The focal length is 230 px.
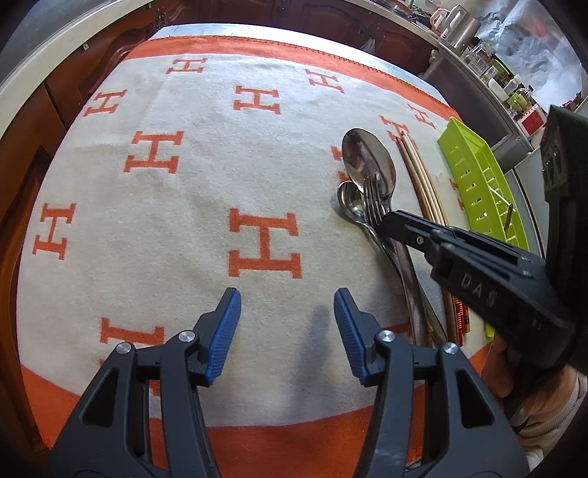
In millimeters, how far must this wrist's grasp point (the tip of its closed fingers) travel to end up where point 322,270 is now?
30

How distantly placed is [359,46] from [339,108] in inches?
35.48

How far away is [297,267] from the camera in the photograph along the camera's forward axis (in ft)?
0.473

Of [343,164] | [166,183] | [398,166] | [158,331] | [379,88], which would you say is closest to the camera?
[158,331]

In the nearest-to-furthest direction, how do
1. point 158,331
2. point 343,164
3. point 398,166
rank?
1. point 158,331
2. point 343,164
3. point 398,166

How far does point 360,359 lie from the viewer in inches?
2.69

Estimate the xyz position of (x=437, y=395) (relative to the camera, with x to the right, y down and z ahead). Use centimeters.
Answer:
(4.9, 5.4, 4.7)

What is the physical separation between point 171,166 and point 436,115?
1.400 feet

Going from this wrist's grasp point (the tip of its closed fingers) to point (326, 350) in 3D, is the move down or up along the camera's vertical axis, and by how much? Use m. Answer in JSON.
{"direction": "down", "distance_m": 0.040}

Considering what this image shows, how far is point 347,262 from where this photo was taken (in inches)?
6.06

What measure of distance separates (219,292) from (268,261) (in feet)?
0.118

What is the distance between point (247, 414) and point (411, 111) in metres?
0.409

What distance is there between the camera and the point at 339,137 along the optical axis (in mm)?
202

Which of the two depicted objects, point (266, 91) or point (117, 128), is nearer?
point (117, 128)

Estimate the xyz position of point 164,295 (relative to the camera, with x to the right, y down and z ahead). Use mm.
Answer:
(-74, 38, 117)

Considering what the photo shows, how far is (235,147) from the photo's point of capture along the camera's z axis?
0.168m

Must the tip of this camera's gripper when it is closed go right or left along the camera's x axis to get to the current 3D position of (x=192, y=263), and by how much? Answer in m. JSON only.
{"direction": "left", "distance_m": 0.058}

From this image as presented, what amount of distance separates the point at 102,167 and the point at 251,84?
0.560 feet

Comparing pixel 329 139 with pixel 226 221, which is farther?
pixel 329 139

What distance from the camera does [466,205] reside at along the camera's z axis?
0.724ft

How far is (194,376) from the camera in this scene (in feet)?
0.207

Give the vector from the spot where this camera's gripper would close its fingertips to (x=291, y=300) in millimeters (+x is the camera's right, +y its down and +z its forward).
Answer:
(3, 8, 4)

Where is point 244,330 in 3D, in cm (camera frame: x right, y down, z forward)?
(-2.6, 5.8, 12.1)

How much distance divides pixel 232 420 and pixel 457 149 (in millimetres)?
369

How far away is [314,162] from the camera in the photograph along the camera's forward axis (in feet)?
0.593

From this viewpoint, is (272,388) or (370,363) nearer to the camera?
(370,363)

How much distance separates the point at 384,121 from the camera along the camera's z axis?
239 mm
